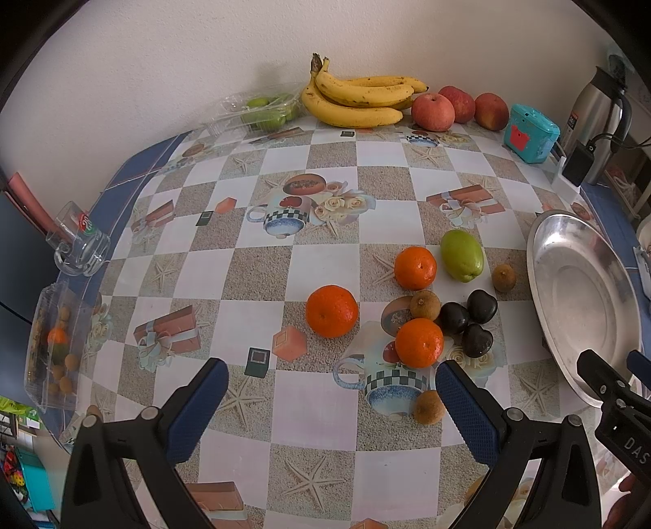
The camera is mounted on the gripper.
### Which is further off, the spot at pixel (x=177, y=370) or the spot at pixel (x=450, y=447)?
The spot at pixel (x=177, y=370)

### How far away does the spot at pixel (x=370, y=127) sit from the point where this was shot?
34.7cm

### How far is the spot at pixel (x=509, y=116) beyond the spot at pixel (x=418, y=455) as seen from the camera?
14.9cm

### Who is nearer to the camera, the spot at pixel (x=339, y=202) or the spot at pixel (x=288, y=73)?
The spot at pixel (x=339, y=202)

